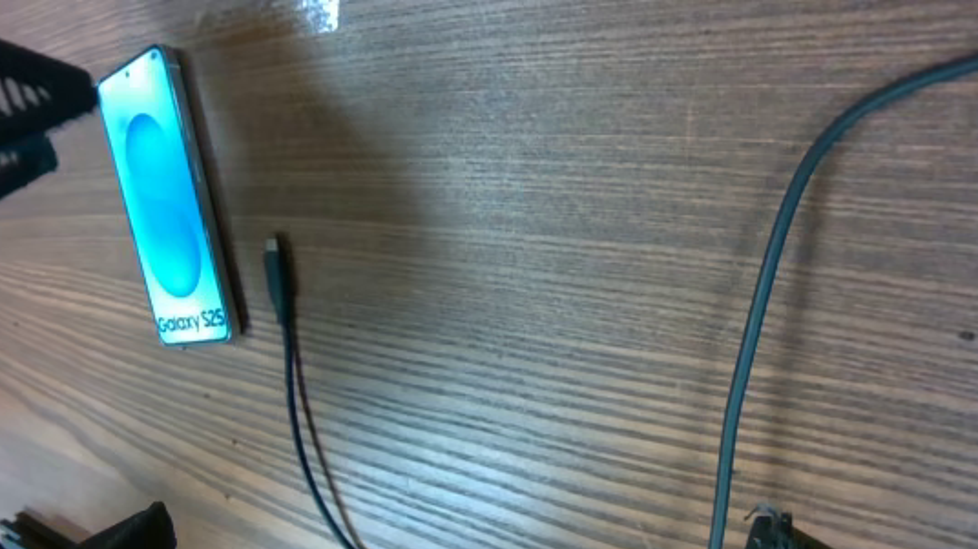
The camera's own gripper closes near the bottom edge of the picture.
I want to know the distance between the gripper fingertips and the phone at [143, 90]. Around 0.290m, I'd say.
